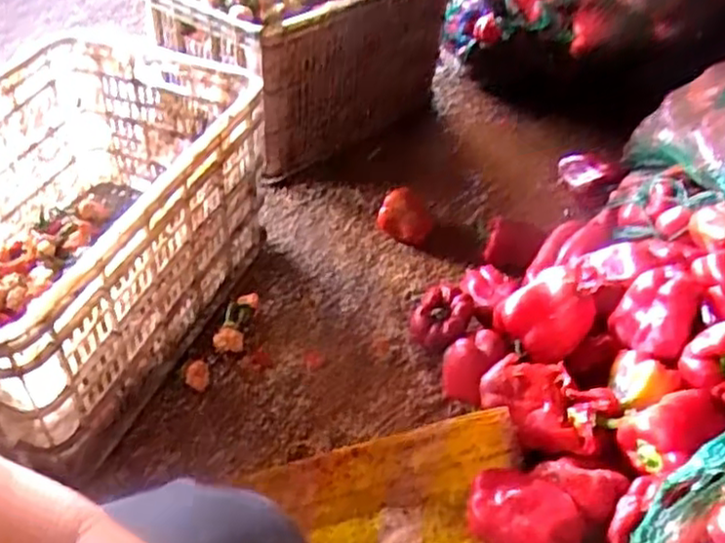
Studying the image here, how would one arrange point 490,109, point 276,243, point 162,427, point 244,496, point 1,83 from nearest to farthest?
point 244,496 < point 162,427 < point 1,83 < point 276,243 < point 490,109

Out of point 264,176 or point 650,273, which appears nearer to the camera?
point 650,273

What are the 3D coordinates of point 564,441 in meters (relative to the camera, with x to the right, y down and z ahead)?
(0.218, 0.185, 0.794)

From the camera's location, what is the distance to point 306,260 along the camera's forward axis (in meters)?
1.109

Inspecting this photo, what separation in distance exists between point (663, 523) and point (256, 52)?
0.792 metres

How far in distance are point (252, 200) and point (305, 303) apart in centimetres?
17.1

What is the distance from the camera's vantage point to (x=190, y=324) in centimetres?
94.8

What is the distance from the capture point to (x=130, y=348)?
0.814 meters

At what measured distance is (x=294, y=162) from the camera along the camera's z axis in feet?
4.347

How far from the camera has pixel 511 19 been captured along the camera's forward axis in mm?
1198

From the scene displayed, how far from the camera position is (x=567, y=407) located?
796 millimetres

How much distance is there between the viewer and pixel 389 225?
45.16 inches

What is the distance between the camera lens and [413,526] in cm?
77.0

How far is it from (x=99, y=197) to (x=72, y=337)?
52.9cm

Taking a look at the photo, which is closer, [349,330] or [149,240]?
[149,240]

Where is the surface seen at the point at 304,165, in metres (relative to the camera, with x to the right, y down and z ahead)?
(-0.112, -0.204, 1.345)

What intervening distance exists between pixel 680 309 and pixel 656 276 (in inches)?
1.78

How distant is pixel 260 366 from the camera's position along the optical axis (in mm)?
937

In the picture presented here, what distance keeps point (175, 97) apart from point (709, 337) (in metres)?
0.750

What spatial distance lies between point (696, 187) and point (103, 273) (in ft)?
2.587

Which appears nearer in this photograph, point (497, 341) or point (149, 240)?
point (149, 240)

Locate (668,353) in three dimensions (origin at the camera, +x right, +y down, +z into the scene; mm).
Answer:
(351, 94, 850)

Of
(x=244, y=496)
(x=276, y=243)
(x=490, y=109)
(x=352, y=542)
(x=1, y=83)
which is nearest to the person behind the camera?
(x=244, y=496)
